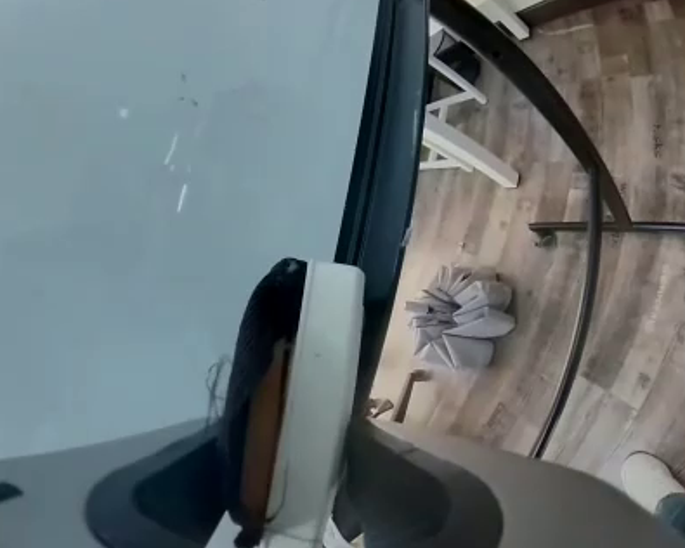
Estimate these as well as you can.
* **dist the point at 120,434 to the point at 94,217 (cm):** 12.4
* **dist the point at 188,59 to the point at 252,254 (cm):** 11.8
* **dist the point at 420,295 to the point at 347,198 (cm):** 86.1
